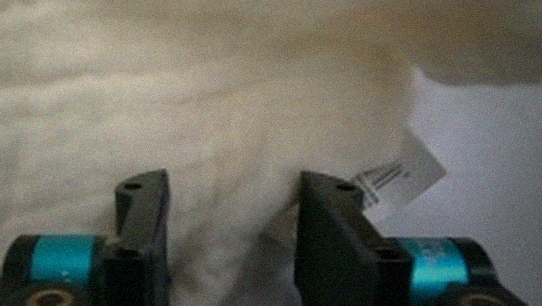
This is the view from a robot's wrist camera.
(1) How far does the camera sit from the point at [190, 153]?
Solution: 11.2 centimeters
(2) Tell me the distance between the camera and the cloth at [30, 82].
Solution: 10.6 centimeters
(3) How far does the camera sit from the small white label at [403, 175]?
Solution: 11.4 centimeters
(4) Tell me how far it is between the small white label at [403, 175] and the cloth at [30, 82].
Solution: 7.9 centimeters
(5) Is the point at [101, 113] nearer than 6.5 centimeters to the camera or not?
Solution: nope
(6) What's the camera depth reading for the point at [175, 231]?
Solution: 9.9 centimeters
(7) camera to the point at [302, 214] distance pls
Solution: 10.0 centimeters
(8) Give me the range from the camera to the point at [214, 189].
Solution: 10.7 centimeters
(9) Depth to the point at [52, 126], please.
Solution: 10.6 centimeters
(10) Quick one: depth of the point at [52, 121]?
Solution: 10.6 centimeters
